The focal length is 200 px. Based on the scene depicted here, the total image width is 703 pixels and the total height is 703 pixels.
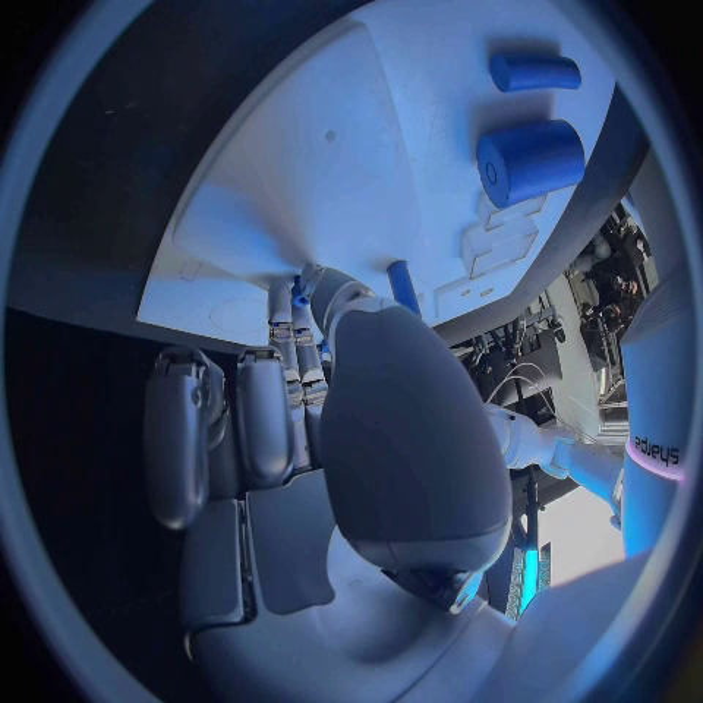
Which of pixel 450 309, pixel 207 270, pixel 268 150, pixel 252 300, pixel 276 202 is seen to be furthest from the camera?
pixel 450 309

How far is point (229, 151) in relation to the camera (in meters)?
0.056

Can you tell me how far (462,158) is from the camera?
7.9 centimetres

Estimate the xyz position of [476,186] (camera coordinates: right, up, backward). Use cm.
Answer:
(8.5, 8.6, -9.5)

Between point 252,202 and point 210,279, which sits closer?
point 252,202

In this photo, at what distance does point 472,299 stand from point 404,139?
0.255 metres

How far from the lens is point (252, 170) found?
67 mm

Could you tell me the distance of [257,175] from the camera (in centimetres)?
7.0

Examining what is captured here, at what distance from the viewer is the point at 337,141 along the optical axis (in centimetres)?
6.7

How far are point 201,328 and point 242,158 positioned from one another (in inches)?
6.01

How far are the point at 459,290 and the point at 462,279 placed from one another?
0.049ft

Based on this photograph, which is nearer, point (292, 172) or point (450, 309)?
point (292, 172)

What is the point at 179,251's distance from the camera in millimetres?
88

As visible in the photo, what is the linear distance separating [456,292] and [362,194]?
181 mm

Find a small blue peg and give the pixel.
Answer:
(296, 292)

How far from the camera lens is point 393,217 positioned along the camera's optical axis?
0.369 ft

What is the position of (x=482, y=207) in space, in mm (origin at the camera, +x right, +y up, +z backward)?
(97, 81, -106)

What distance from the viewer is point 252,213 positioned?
86mm
